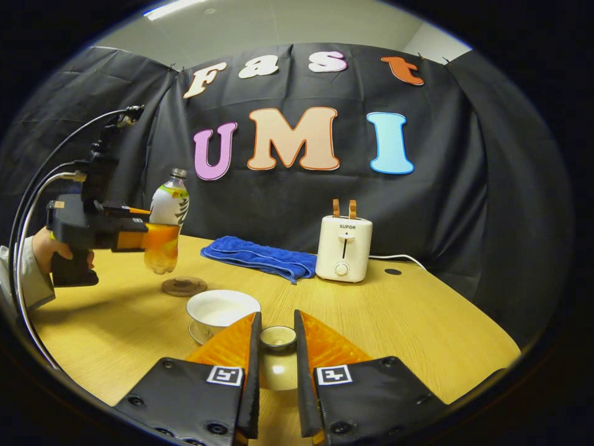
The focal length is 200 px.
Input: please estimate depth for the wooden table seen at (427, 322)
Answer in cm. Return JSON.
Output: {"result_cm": 26}
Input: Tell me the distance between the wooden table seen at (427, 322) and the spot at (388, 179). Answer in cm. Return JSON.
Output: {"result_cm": 59}
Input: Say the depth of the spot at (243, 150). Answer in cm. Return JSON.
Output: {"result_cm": 87}
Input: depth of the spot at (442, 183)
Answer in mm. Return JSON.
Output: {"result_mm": 576}
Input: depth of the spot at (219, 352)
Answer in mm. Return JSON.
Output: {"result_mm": 79}
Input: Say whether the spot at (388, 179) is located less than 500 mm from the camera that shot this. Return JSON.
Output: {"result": false}
